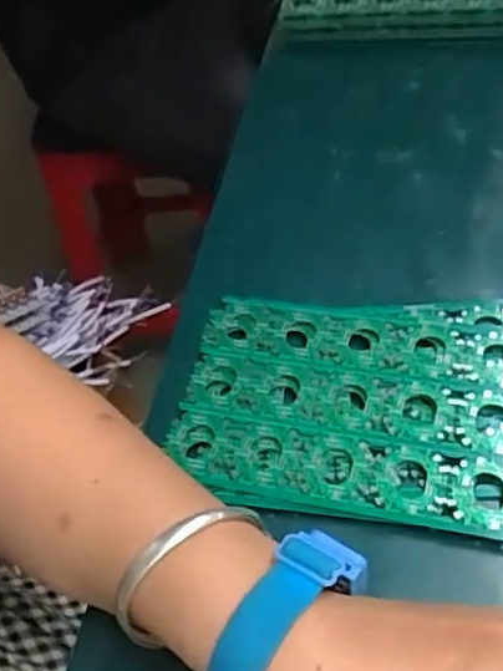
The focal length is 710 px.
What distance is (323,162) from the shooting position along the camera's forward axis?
53.3 cm

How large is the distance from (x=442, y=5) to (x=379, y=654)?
21.76 inches

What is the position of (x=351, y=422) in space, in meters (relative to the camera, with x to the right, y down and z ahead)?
(0.049, 0.043, 0.345)

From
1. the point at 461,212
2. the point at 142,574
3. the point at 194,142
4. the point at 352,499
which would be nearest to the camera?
the point at 142,574

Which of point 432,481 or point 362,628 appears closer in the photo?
point 362,628

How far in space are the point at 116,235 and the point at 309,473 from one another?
138.9 centimetres

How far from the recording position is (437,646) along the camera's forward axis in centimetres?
20.2

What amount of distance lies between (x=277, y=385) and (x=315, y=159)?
24.5cm

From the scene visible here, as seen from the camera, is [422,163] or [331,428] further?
[422,163]

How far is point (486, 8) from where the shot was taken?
601mm

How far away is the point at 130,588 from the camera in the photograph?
245 mm

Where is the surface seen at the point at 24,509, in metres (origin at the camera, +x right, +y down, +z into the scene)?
(-0.088, 0.067, 0.267)

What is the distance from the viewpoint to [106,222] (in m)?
1.623

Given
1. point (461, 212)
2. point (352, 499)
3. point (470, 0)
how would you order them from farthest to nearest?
1. point (470, 0)
2. point (461, 212)
3. point (352, 499)

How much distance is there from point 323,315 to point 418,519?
130 millimetres

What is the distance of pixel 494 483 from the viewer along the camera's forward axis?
31.8cm

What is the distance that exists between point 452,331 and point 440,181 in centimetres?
11.6

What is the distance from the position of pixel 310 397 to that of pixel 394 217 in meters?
0.168

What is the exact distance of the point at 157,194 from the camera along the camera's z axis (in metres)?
1.509

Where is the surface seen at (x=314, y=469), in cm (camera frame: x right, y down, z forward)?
(3.0, 6.4, 33.1)

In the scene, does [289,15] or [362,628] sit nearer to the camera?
[362,628]

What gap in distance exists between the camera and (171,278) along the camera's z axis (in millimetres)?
1684

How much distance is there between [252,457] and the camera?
1.110 feet
